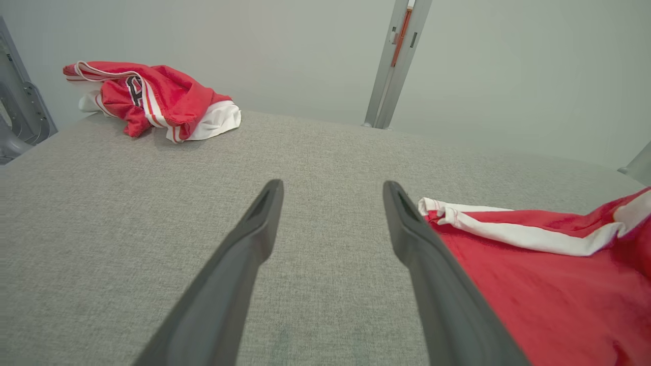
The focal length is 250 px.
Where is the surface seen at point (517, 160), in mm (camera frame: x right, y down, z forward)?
(332, -24, 419)

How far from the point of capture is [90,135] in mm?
304

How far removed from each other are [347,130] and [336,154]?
0.094 metres

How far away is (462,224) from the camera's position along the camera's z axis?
233 mm

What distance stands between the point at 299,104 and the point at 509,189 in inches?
21.67

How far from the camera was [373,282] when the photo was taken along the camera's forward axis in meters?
0.197

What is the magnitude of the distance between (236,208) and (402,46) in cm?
59.9

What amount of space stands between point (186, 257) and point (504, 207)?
34.3 cm

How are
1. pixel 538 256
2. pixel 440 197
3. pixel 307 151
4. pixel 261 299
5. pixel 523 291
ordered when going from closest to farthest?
pixel 261 299, pixel 523 291, pixel 538 256, pixel 440 197, pixel 307 151

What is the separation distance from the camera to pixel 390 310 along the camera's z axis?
0.182m

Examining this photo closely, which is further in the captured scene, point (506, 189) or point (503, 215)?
point (506, 189)

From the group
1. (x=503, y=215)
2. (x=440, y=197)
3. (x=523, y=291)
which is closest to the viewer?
(x=523, y=291)

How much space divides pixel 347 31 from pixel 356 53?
0.057m

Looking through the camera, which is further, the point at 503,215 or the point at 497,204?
the point at 497,204

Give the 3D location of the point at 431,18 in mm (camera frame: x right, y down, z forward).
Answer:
(257, -376, 585)

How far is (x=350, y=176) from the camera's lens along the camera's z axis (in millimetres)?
297

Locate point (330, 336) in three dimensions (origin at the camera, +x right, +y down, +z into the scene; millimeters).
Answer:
(4, 109, 165)

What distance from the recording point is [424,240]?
0.075 metres

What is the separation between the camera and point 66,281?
0.165m

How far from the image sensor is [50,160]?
26.0cm

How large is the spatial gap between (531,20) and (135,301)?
888 mm

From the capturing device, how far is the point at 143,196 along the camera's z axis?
0.757ft
